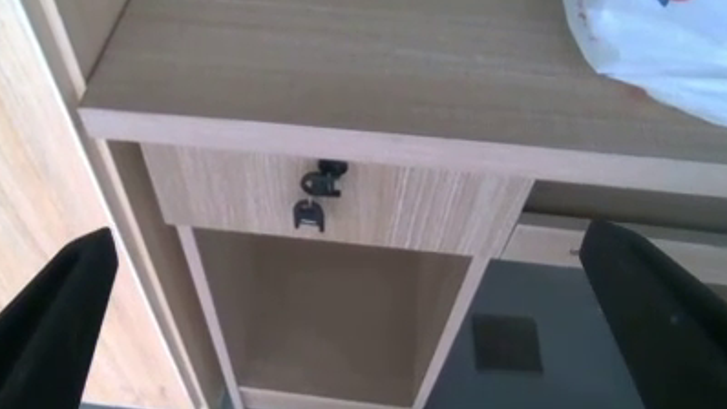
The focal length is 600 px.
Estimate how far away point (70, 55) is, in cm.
40.7
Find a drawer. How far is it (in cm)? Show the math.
Location: (231, 192)
Edges: (154, 181), (494, 216)
Span in the image = sqrt((494 - 154)^2 + (216 - 181)^2) = 342 px
True span: about 27.5 cm
Distance from the camera = focal length * true span / span in the image = 600 * 27.5 / 342 = 48.2 cm
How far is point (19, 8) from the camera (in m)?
0.36
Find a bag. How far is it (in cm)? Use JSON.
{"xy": [726, 28], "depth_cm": 32.6}
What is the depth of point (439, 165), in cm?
40.7
